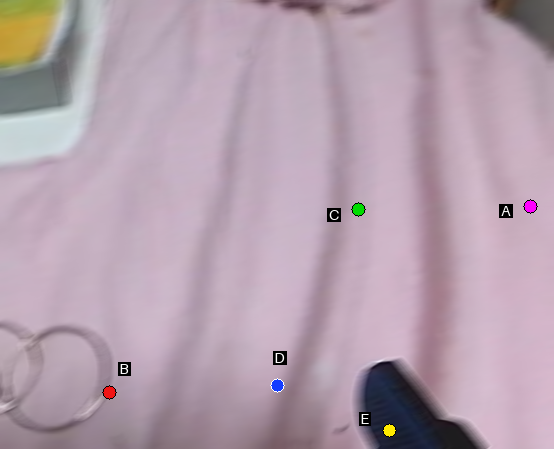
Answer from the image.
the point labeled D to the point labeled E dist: 8.2 cm.
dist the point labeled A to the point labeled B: 20.7 cm.
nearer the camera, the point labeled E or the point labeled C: The point labeled E.
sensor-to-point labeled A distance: 23.2 cm.
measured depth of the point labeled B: 17.3 cm.
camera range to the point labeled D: 17.8 cm.
